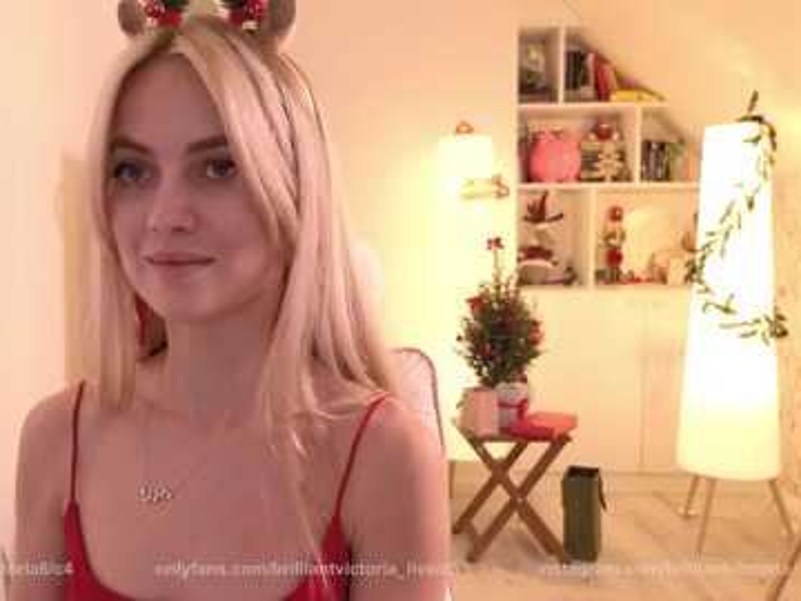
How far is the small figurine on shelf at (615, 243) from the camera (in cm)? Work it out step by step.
Opposite edges: (614, 205), (614, 283)
Real span ≈ 39.8 cm
Span in pixels = 283 − 205 = 78 px
Focal length ≈ 840 px
Depth = focal length × real span ÷ span in pixels = 840 × 39.8 ÷ 78 = 428.6 cm
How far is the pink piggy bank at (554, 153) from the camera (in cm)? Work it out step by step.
Opposite edges: (528, 156), (581, 156)
Real span ≈ 26.4 cm
Span in pixels = 581 − 528 = 53 px
Depth = focal length × real span ÷ span in pixels = 840 × 26.4 ÷ 53 = 418.4 cm
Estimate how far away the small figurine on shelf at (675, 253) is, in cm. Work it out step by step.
Opposite edges: (694, 211), (681, 284)
Real span ≈ 37.8 cm
Span in pixels = √((694 − 681)² + (284 − 211)²) = 74 px
Depth = focal length × real span ÷ span in pixels = 840 × 37.8 ÷ 74 = 429.1 cm
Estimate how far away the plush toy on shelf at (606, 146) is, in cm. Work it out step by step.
Opposite edges: (604, 117), (604, 182)
Real span ≈ 32.0 cm
Span in pixels = 182 − 117 = 65 px
Depth = focal length × real span ÷ span in pixels = 840 × 32.0 ÷ 65 = 413.5 cm
